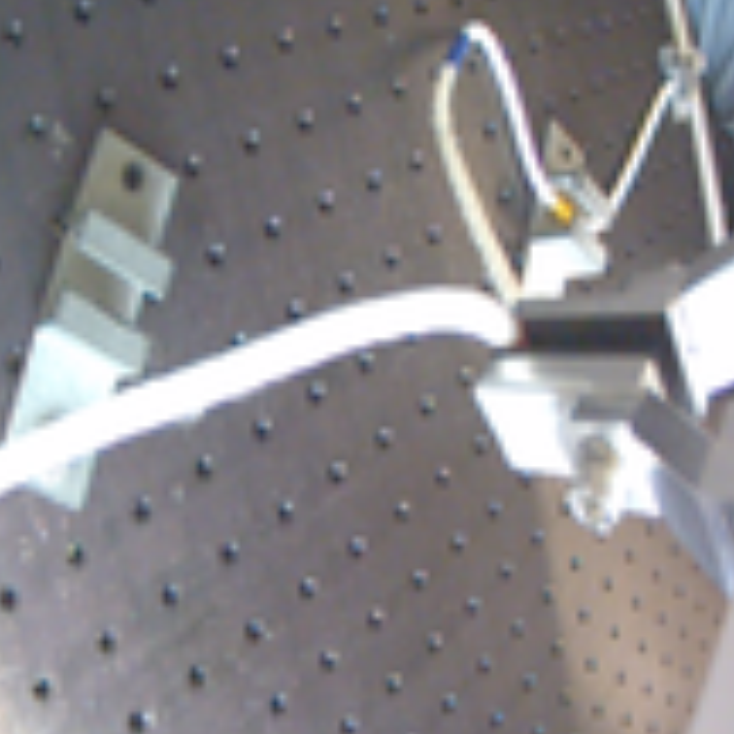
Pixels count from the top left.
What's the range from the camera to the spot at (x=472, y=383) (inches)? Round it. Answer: 13
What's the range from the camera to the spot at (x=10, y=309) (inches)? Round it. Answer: 8
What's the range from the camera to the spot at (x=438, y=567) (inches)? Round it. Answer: 12
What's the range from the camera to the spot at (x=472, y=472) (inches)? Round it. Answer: 13
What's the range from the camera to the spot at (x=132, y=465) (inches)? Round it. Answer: 9
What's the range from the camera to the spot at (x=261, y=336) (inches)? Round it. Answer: 10
